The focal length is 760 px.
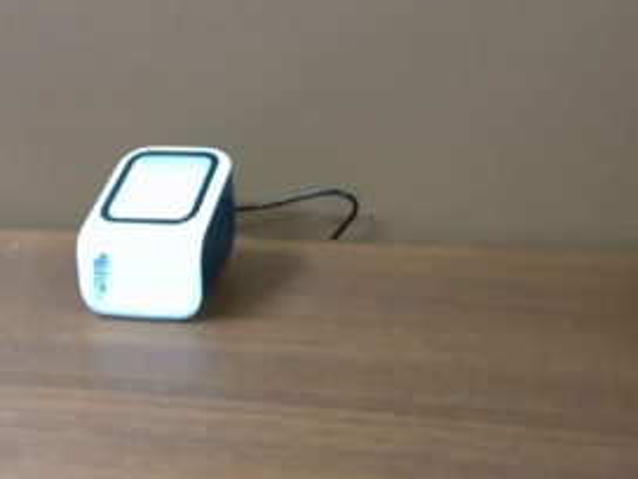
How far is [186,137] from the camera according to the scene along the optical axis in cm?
64.6

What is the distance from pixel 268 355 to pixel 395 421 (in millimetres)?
104

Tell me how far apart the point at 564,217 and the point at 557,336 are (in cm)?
15.5

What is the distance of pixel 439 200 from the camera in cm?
62.4

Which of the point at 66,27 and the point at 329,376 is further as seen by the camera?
the point at 66,27

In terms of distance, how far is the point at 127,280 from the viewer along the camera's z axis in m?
0.52

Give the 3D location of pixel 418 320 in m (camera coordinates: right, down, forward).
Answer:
(0.068, 0.055, 0.514)

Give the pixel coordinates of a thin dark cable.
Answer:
(343, 196)

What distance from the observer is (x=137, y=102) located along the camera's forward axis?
64.2 cm

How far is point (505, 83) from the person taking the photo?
575mm

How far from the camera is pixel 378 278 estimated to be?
1.879 ft

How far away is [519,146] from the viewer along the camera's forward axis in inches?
23.37

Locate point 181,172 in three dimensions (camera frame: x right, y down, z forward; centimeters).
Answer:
(-9.9, -4.8, 56.6)

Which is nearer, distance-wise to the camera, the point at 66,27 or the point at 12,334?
the point at 12,334

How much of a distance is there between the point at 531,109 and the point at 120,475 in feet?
1.29

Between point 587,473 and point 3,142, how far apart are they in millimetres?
552

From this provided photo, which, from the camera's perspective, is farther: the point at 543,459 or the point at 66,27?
the point at 66,27

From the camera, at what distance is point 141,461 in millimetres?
396
